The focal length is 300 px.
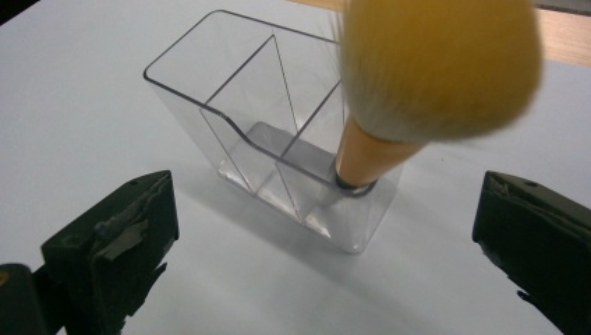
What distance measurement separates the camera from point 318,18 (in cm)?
32.3

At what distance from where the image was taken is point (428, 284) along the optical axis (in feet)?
0.58

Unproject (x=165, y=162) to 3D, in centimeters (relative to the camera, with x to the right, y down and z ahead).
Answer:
(-10.9, -0.4, 25.5)

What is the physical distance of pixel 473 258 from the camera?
179 millimetres

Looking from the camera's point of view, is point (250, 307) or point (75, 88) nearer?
point (250, 307)

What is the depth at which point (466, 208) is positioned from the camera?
194 mm

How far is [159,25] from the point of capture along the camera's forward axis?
0.37 metres

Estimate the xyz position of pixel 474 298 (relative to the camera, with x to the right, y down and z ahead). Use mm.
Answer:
(101, 73, 168)

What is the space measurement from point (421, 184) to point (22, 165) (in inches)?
13.73

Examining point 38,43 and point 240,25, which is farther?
point 38,43

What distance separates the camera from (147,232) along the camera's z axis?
0.240 ft

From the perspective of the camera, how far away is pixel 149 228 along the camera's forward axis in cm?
7.4

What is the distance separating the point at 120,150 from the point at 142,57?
12.7 cm

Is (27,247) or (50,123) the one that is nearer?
(27,247)

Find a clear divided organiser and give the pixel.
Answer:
(230, 140)

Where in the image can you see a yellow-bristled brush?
[434,77]

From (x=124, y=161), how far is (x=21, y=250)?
0.323 feet

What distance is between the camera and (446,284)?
0.17 meters

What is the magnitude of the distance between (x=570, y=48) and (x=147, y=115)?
396 millimetres
